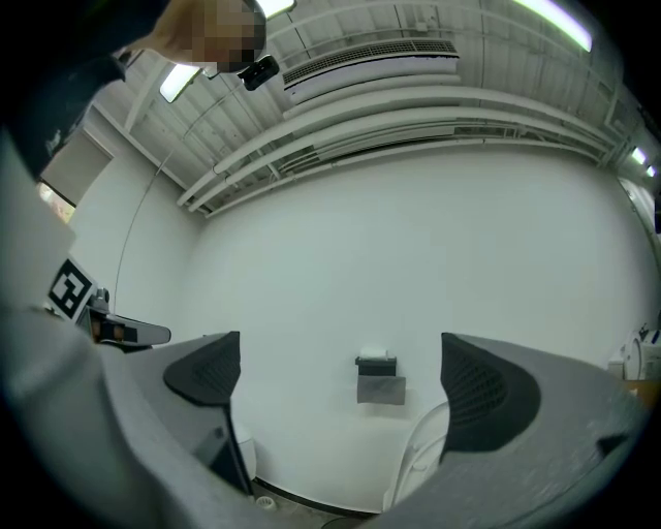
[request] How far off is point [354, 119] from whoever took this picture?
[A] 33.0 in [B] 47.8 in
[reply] [A] 33.0 in
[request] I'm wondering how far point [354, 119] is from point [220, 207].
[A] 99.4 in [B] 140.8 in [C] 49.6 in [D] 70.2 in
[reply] [D] 70.2 in
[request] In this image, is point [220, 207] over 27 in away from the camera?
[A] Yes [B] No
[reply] [A] Yes
